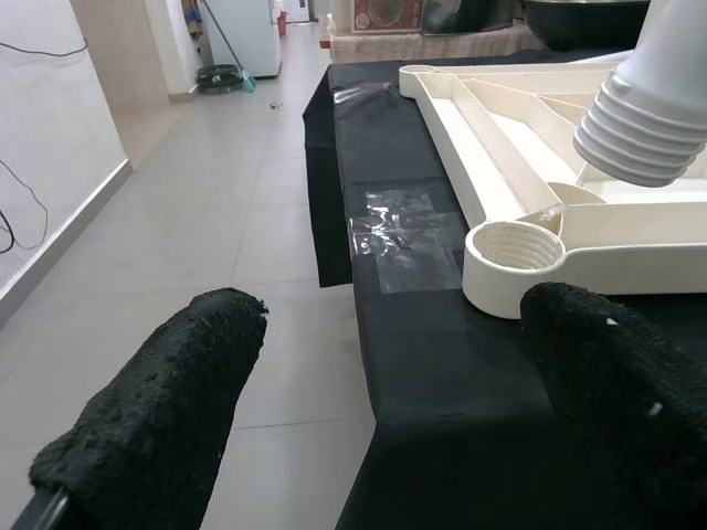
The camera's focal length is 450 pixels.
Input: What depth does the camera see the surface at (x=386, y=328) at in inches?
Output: Approximately 11 in.
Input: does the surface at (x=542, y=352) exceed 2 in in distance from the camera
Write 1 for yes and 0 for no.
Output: 1
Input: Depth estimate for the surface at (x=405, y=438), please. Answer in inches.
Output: Roughly 8 in.
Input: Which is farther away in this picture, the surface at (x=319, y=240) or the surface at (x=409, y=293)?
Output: It would be the surface at (x=319, y=240).
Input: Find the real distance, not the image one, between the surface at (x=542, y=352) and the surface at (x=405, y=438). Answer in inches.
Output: ~5 in
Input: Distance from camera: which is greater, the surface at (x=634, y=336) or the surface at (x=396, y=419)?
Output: The more distant is the surface at (x=396, y=419).
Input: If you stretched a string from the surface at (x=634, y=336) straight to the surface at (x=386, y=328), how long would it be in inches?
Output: About 8 in, straight-line.
